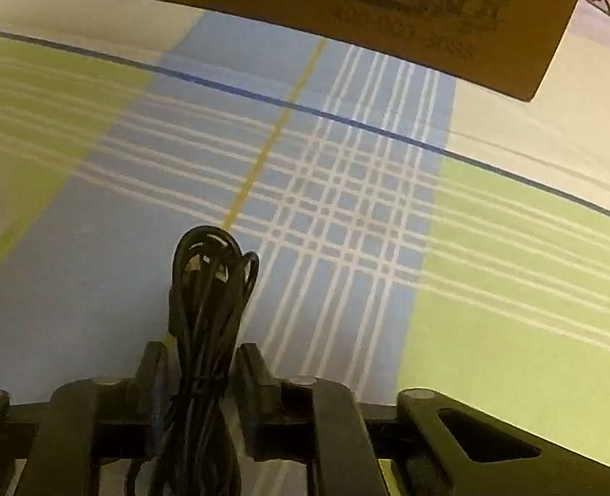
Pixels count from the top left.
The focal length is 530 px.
Q: Camera distance of pixel (20, 237)? A rough figure will do. Answer in a sentence.
A: In this image, the depth of pixel (20, 237) is roughly 19 centimeters.
Q: what is distance of pixel (590, 204) to the camera
A rough figure will do. Answer in a sentence.
A: Pixel (590, 204) lies at roughly 24 centimeters from the camera.
Q: Estimate how far from the lens pixel (272, 452) is. A rough figure will do. Answer in a sentence.
A: Pixel (272, 452) has a depth from the camera of 10 centimeters.
Q: Camera distance of pixel (425, 228)? A rough figure will do. Answer in a sentence.
A: By my estimate, pixel (425, 228) is 22 centimeters from the camera.
